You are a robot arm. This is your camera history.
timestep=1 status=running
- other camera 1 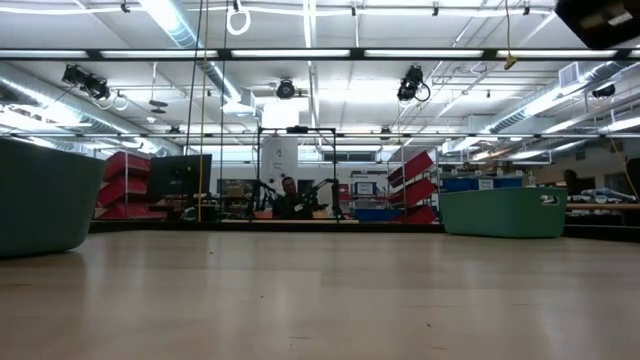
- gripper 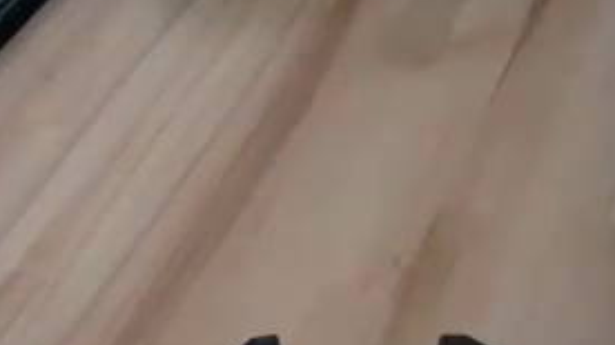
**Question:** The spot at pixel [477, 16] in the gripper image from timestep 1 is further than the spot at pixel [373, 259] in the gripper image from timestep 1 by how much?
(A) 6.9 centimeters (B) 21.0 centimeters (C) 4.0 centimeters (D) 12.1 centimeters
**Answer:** D

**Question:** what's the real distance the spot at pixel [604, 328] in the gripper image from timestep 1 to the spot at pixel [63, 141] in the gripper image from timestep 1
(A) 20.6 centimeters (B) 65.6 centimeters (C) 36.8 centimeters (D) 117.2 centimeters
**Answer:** C

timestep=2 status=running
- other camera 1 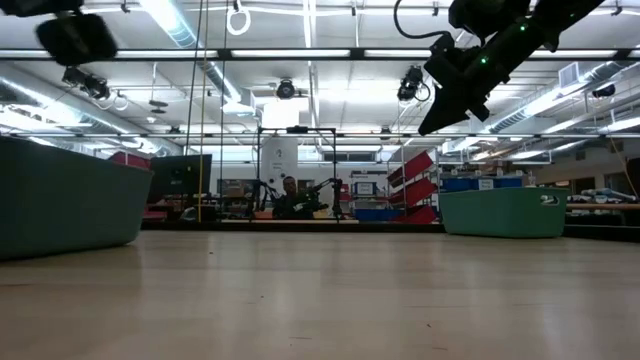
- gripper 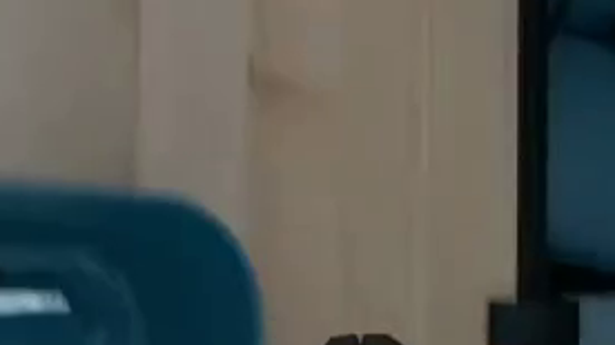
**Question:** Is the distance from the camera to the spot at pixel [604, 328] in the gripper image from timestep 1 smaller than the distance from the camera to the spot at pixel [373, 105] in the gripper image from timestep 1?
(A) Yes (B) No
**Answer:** A

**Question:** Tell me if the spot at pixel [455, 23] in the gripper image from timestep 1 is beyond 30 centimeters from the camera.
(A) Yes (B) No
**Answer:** A

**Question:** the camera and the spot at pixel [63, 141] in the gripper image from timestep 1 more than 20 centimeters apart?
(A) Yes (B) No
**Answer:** A

